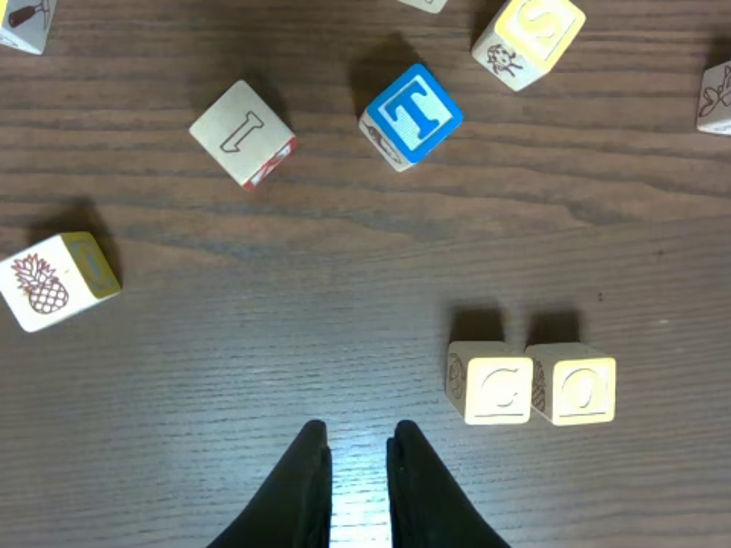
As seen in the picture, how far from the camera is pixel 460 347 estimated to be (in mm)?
234

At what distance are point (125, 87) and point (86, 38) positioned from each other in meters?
0.03

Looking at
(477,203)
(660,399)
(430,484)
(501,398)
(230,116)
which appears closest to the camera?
(430,484)

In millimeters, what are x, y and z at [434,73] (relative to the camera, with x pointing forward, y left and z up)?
(231, -32, 93)

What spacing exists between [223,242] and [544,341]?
16.5 centimetres

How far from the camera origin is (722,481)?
0.892 feet

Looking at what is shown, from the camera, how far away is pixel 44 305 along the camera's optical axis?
190 mm

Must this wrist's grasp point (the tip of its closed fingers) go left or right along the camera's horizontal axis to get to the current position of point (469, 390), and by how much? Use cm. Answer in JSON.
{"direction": "right", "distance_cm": 4.8}

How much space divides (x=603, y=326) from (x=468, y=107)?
130mm

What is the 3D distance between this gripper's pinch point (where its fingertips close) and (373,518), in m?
0.18

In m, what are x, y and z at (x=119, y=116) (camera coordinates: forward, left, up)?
(0.215, 0.109, 0.070)

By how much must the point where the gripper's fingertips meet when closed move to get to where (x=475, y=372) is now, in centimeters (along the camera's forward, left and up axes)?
(12.0, -5.1, -0.9)

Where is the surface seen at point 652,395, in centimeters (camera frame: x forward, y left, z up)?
(26.1, -15.1, -6.4)

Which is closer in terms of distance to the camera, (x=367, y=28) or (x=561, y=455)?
(x=367, y=28)

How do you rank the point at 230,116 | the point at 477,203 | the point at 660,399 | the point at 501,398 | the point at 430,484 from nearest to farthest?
the point at 430,484 → the point at 230,116 → the point at 501,398 → the point at 477,203 → the point at 660,399

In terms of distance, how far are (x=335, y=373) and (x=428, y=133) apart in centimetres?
11.8

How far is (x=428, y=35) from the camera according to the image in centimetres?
22.9

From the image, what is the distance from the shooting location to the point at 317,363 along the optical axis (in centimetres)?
23.7

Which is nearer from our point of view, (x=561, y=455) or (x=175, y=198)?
(x=175, y=198)

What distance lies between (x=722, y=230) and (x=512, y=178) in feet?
0.39

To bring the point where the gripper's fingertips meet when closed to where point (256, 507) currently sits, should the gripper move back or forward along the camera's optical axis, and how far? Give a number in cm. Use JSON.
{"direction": "back", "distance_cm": 3.1}

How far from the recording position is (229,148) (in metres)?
0.19

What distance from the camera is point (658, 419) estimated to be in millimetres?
263

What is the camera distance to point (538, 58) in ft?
0.68

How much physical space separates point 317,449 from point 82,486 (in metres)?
0.21

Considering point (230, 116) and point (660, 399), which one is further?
point (660, 399)

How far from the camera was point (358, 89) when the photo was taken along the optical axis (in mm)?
227
